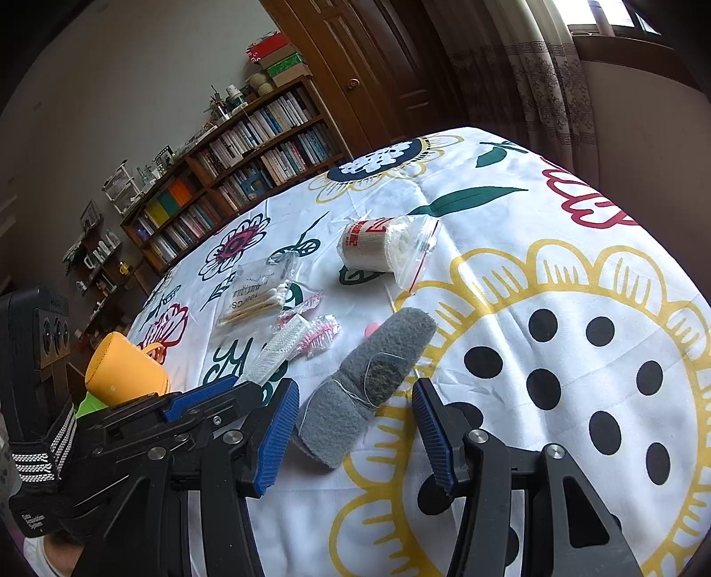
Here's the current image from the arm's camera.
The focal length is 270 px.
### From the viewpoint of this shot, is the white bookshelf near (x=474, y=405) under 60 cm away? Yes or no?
white bookshelf not found

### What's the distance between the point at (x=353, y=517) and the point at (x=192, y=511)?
~12.2 cm

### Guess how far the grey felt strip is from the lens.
~12.3 cm

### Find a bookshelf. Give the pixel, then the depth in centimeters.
(x=249, y=164), 133.7 cm

